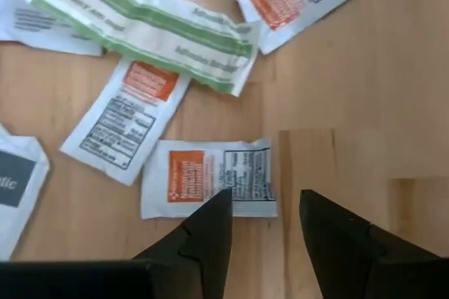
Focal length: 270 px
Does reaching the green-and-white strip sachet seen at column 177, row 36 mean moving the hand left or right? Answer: left
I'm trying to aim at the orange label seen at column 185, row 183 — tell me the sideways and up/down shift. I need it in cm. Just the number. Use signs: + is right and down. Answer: [-3.5, -0.4]
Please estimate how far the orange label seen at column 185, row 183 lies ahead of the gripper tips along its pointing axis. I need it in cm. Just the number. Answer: 0.6
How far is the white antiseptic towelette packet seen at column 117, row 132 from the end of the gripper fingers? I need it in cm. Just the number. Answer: 6.9
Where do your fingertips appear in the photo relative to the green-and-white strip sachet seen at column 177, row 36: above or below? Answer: below
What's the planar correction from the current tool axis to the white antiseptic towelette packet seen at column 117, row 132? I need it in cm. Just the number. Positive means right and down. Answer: [-6.4, -2.4]
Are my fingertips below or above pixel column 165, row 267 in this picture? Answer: above
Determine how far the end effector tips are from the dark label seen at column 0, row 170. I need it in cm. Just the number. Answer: 11.0
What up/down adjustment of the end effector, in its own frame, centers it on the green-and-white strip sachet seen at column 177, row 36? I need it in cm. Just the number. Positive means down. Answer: -6.1
